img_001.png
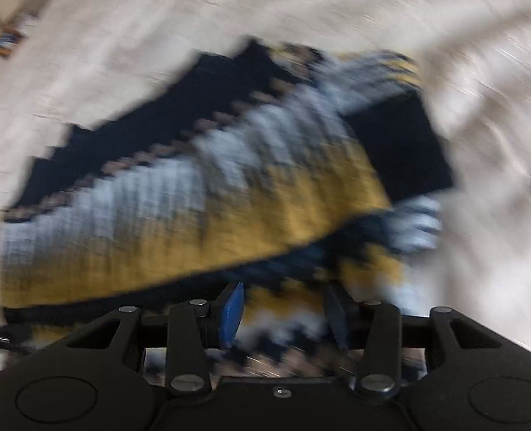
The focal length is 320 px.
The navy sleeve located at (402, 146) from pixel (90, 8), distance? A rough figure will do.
766 millimetres.
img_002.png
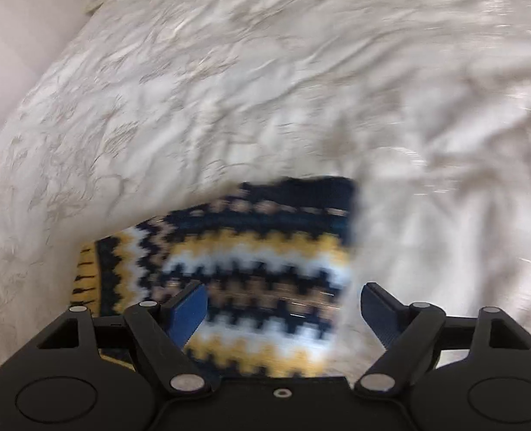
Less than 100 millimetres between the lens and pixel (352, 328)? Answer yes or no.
No.
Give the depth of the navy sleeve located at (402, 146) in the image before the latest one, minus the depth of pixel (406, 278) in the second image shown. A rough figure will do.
-31 millimetres.
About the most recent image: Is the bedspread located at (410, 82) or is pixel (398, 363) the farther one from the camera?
The bedspread located at (410, 82).
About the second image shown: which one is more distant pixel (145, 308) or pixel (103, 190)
Pixel (103, 190).
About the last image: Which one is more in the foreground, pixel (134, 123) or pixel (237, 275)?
Pixel (237, 275).
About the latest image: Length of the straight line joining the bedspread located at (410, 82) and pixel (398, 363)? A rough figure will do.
266 millimetres.
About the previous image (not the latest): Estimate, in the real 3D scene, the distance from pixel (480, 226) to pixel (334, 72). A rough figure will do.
132 millimetres.
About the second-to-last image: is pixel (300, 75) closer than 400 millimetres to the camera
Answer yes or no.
Yes.
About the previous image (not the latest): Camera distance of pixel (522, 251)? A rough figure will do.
119 millimetres.
